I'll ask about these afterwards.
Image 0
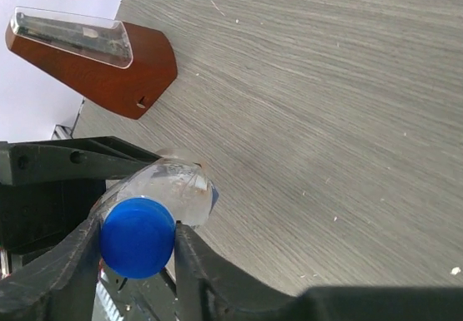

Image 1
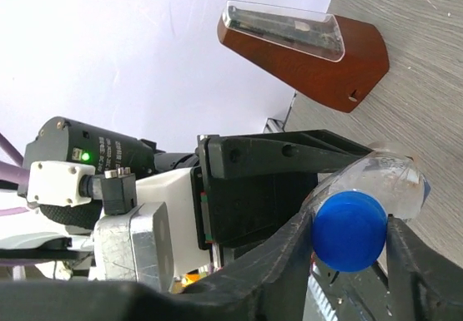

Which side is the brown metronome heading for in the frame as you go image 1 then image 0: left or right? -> Left.
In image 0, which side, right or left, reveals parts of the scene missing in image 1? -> Right.
